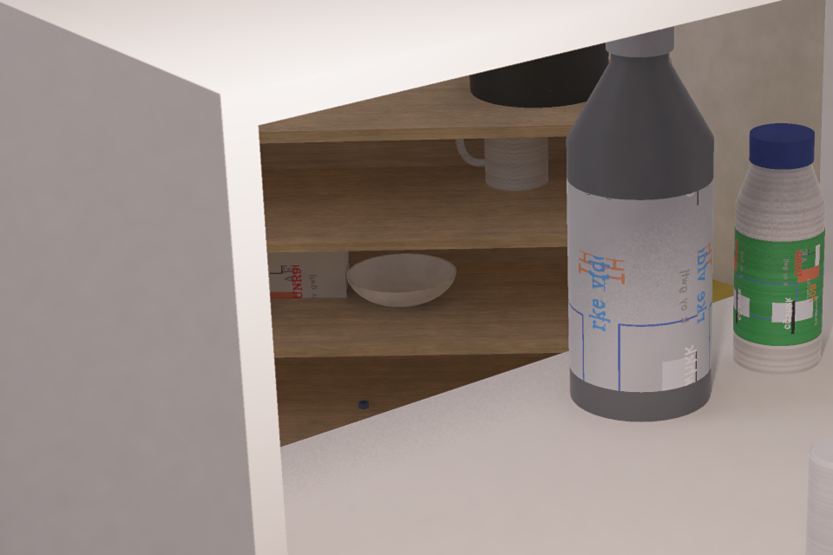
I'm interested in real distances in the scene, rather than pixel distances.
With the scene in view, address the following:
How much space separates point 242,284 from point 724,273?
323.9 centimetres

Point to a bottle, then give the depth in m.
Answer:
(779, 254), 0.993 m

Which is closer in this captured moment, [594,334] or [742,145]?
[594,334]

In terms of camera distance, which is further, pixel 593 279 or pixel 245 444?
pixel 593 279

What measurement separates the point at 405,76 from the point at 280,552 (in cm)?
14.2

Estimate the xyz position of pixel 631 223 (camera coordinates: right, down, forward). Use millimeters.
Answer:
(94, -24, 938)

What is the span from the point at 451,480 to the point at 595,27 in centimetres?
33.7

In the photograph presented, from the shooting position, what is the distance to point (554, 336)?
99.64 inches

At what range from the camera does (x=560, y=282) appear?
8.825 feet

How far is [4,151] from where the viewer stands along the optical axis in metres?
0.693

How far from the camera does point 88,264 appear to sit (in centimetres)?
66.1

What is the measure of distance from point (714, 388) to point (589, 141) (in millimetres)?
144

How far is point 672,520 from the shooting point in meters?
0.884

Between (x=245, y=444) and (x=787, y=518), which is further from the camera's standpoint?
(x=787, y=518)

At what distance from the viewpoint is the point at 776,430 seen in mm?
960

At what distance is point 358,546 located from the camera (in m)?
0.874

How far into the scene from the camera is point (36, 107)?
0.664m

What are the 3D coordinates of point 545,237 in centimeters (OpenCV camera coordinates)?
(14.9, -4.7, 246.5)
